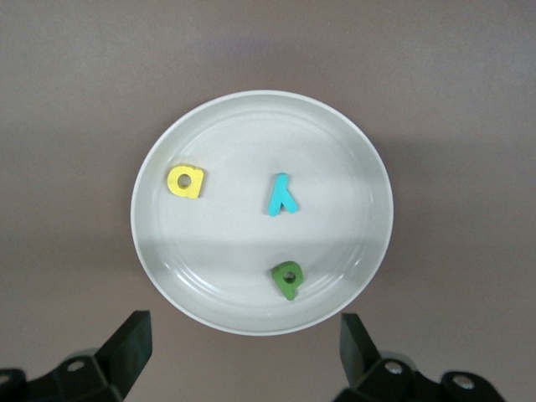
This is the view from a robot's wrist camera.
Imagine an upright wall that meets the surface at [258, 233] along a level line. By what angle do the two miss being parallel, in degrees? About 89°.
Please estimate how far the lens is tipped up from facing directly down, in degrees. About 17°.
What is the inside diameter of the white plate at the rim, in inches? About 8 in.
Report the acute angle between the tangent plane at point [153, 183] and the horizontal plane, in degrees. About 46°.
